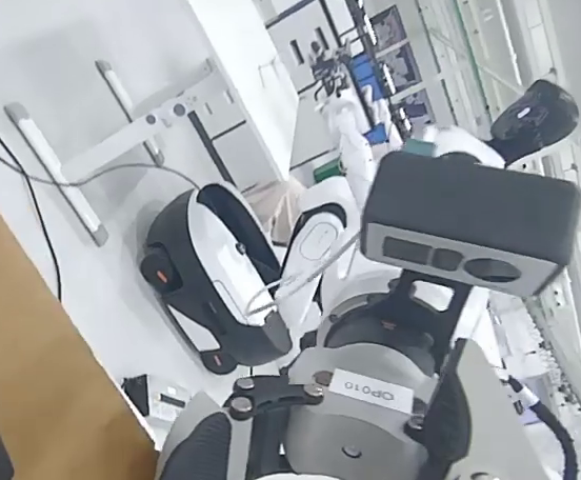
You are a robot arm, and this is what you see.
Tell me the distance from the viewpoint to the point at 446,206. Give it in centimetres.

18.4 centimetres.

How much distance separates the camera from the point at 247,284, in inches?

72.7 inches.

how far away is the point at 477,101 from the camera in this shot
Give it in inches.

289.5 inches.

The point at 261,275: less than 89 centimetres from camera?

Nope.

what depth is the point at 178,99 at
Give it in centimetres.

136.7 centimetres.

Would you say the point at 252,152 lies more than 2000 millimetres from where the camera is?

Yep.

